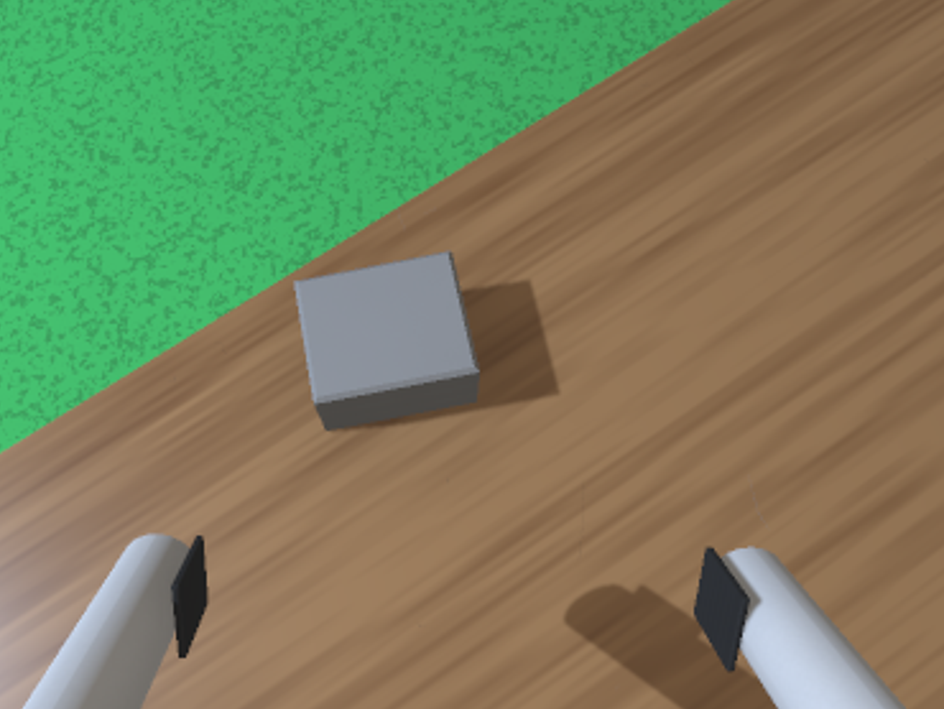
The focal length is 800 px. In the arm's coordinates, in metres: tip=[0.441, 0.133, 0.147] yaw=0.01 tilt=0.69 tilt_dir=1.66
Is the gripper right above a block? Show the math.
Block: pixel (386, 340)
Going straight down, the gripper lands at: (449, 618)
Gap right in the picture ≈ -0.017 m
Gap up in the picture ≈ 0.071 m
Picture right, in the arm's axes = (cos(yaw), sin(yaw)) = (cos(0.01), sin(0.01)) = (1.000, 0.010)
Picture up, in the arm's axes = (-sin(yaw), cos(yaw)) = (-0.010, 1.000)
Move = gap right · picture right + gap up · picture up = -0.017 · (1.000, 0.010) + 0.071 · (-0.010, 1.000) = (-0.018, 0.071) m
Target = tip + move = (0.441, 0.133) + (-0.018, 0.071) = (0.423, 0.204) m
Length of the move = √((-0.018)² + 0.071²) = 0.073 m
Lined up (within 0.02 m)? 0.073 ≥ 0.02, so no
